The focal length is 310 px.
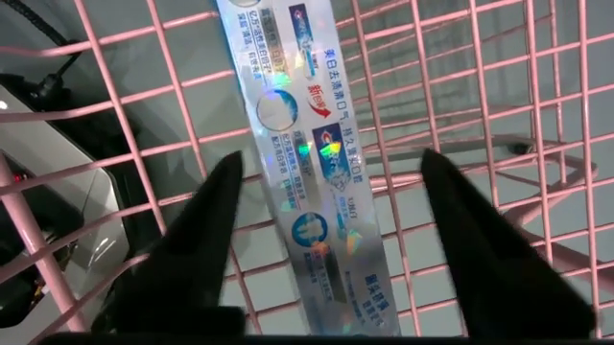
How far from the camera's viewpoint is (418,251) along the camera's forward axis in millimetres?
801

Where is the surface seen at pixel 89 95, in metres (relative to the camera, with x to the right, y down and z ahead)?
(-0.508, -0.192, 0.754)

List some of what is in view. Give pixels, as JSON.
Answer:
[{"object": "silver holographic toothpaste box", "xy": [318, 152]}]

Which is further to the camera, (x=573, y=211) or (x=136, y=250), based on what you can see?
(x=573, y=211)

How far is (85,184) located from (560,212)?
1.043 meters

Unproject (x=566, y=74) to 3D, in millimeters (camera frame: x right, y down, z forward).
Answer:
(592, -224, 685)

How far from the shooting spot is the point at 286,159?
99mm

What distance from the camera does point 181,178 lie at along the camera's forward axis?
796mm

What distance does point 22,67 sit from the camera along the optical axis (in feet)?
2.402

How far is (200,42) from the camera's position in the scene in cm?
70.2

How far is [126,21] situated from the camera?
27.49 inches

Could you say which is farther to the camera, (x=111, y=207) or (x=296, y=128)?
(x=111, y=207)

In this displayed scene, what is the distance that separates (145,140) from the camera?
2.548ft

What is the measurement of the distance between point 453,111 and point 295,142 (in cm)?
73.3

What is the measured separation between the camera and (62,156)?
529mm

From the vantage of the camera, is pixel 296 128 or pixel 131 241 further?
pixel 131 241

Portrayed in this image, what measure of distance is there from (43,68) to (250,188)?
0.553m

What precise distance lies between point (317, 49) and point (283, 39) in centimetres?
1.1
